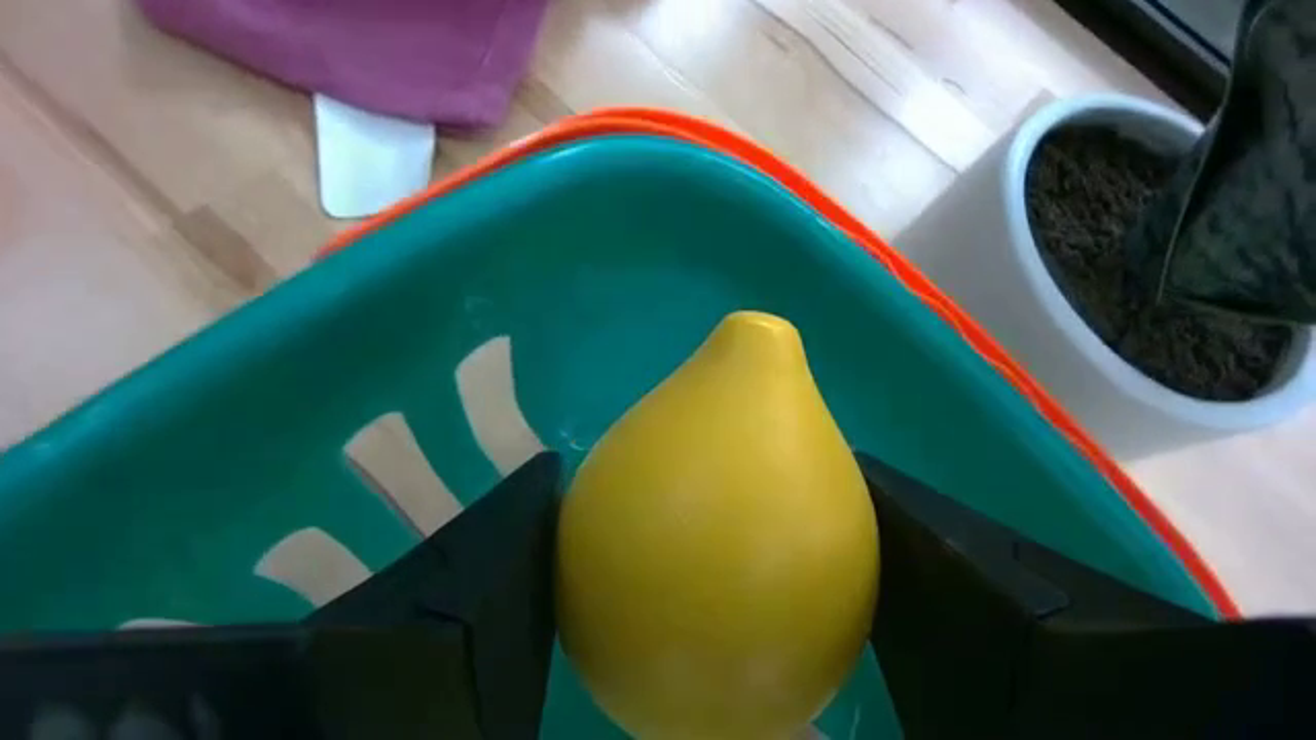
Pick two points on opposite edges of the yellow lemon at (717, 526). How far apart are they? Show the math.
Real size ≈ 4.0 cm
Edges: (560, 526), (874, 526)
Apparent size = 874 − 560 = 314 px
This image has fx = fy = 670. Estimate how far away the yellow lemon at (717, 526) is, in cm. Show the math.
Depth = focal length × real size ÷ apparent size = 670 × 4.0 ÷ 314 = 8.5 cm
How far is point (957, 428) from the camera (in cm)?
13.5
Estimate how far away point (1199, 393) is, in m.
0.165
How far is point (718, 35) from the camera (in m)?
0.262
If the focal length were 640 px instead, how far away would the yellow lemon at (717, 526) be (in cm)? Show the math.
Depth = focal length × real size ÷ apparent size = 640 × 4.0 ÷ 314 = 8.2 cm
